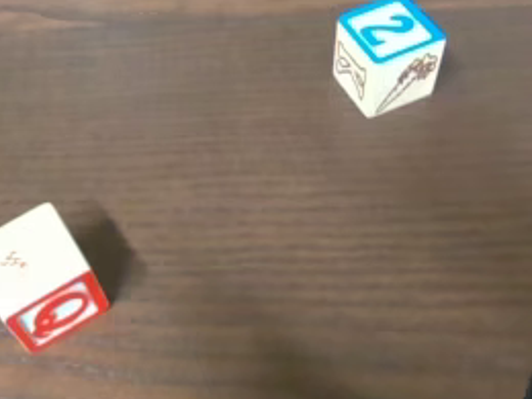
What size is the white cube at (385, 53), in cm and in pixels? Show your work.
Physical size ≈ 4.2 cm
Opposite edges: (336, 74), (440, 32)
Size in the image = √((440 - 336)² + (74 - 32)²) = 112 px
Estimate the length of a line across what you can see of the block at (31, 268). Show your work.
Physical size ≈ 4.1 cm
Opposite edges: (6, 223), (68, 334)
Size in the image = √((68 - 6)² + (334 - 223)²) = 127 px
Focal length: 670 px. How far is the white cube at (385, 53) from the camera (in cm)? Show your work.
Distance = focal length · physical size / size in the image = 670 · 4.2 / 112 = 25.1 cm
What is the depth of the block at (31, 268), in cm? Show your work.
Distance = focal length · physical size / size in the image = 670 · 4.1 / 127 = 21.6 cm
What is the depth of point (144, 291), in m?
0.227
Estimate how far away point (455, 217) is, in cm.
23.0
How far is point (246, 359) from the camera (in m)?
0.209
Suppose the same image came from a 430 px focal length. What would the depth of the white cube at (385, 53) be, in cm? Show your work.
Distance = focal length · physical size / size in the image = 430 · 4.2 / 112 = 16.1 cm
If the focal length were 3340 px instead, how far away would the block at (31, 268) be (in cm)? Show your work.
Distance = focal length · physical size / size in the image = 3340 · 4.1 / 127 = 107.8 cm
